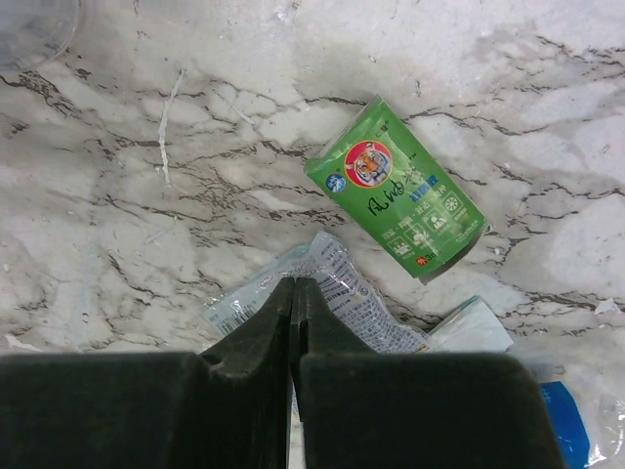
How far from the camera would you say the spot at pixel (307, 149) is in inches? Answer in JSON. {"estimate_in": 5.6}
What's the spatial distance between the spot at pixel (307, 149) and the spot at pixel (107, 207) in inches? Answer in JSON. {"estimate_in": 3.4}
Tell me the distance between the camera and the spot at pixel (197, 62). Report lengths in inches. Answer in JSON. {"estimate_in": 5.2}
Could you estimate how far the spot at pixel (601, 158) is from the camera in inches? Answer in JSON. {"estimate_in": 5.4}
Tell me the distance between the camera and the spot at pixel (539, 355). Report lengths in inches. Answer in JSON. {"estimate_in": 6.8}
